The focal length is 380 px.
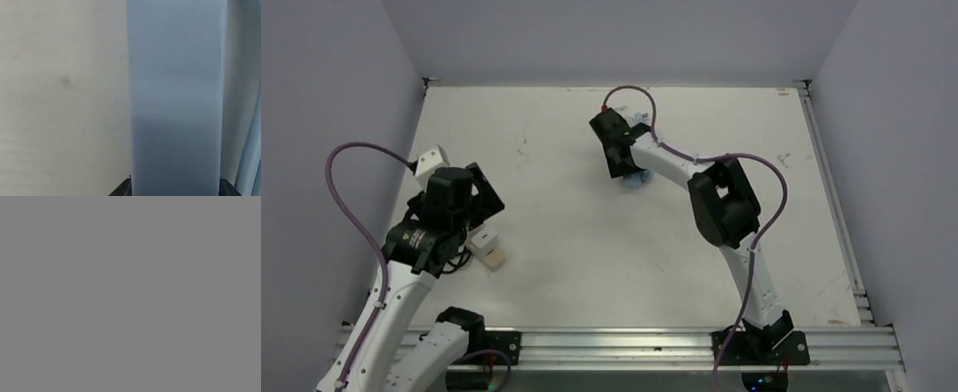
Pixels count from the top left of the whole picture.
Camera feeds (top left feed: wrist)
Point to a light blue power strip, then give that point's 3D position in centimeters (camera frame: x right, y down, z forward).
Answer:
(177, 49), at (1.3, -1.3, 10.2)

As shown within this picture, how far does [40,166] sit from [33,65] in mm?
39

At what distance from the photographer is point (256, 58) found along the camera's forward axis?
0.15 meters

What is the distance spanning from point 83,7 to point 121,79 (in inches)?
1.11

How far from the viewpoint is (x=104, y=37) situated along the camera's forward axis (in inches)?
5.59

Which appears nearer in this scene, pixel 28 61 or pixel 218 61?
pixel 218 61

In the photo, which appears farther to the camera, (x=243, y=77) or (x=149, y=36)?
(x=243, y=77)

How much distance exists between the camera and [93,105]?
147mm

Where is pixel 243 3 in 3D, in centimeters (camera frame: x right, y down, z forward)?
(4.3, -3.6, 14.3)

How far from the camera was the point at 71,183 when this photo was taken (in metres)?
0.15

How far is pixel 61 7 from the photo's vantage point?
0.14 m

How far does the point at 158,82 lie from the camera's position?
104 mm

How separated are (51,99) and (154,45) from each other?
5.8cm

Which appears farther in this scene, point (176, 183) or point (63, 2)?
point (63, 2)

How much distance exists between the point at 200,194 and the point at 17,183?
77 mm

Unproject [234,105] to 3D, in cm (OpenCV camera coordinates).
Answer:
(4.2, 0.3, 15.1)

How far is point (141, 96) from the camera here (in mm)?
106

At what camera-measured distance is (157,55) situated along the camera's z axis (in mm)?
103
